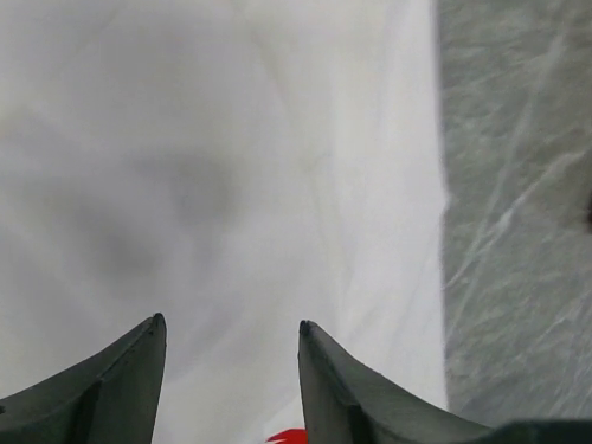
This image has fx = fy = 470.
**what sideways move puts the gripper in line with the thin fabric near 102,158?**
2.1 inches left

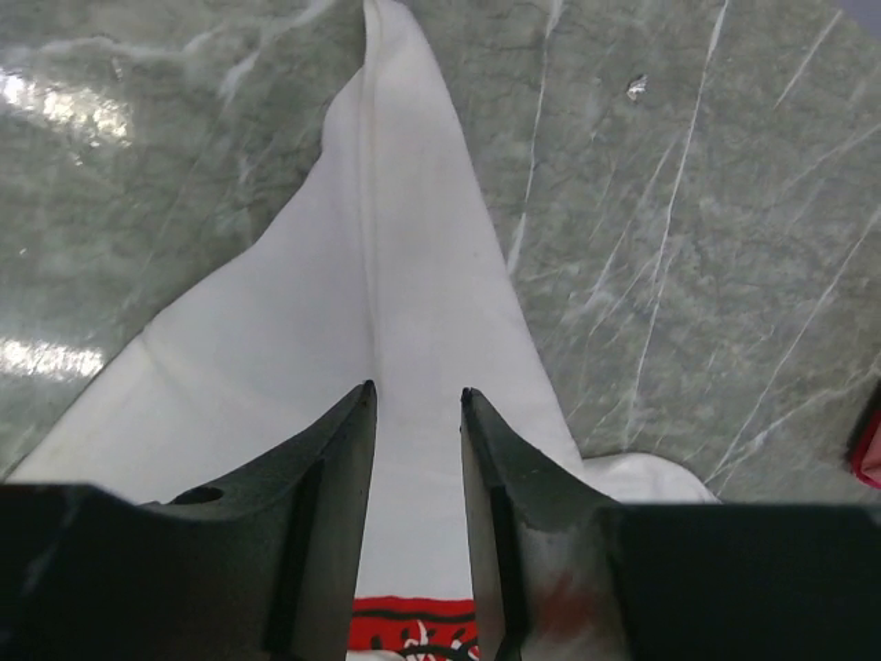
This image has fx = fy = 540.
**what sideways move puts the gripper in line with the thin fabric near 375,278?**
0.9 inches left

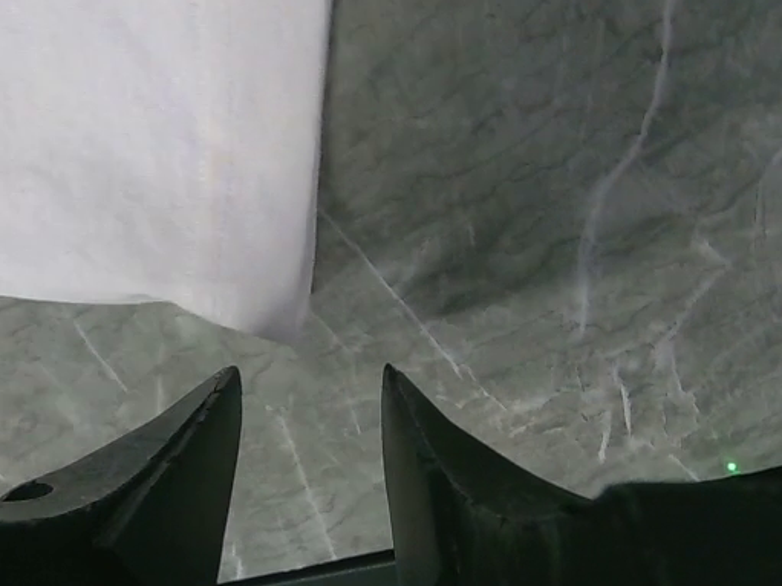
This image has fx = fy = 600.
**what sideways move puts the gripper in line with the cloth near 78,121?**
2.0 inches left

